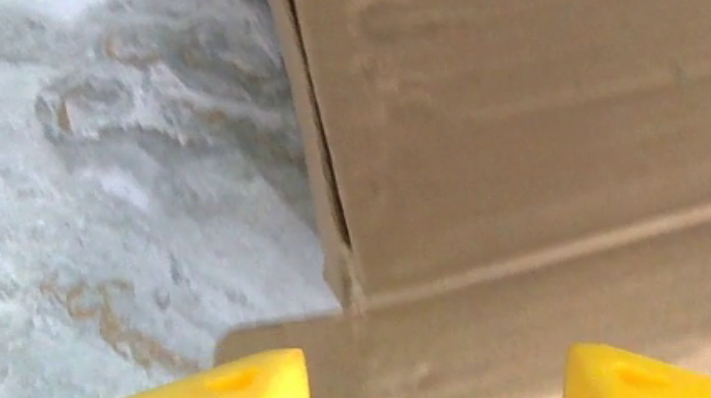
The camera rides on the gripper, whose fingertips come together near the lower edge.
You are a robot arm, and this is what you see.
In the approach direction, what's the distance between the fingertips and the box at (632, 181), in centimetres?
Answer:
about 9.0 cm
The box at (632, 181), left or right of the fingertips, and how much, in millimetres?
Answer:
56 mm right
